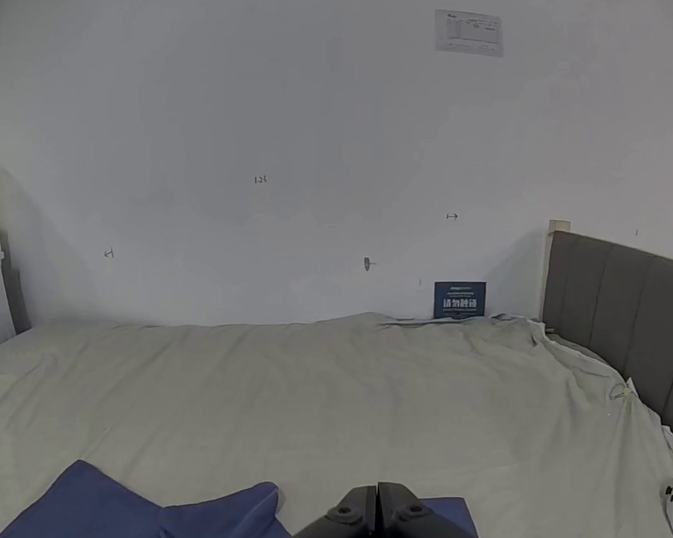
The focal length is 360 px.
<question>How far does the camera sit from the point at <369, 226> (millimeters)? No need to be exact. Leave out the unit.</question>
<answer>1157</answer>
<question>How far does the camera sit from the point at <135, 154> (millimeters)? No need to be exact. Leave out the unit.</question>
<answer>1180</answer>
<question>How far does the camera sit from the point at <559, 173> (millimeters)? No need to be exact. Leave out the unit.</question>
<answer>1059</answer>
<question>How far does the camera sit from the point at <392, 286> (millimeters)? No need to be exact. Leave out the unit.</question>
<answer>1183</answer>
<question>How far does the camera sit from the point at <638, 421> (millimeters)? No need to be exact. Leave out the unit.</question>
<answer>434</answer>
<question>How far does the camera sit from the point at <625, 503> (millimeters)? No need to be exact. Leave out the unit.</question>
<answer>304</answer>
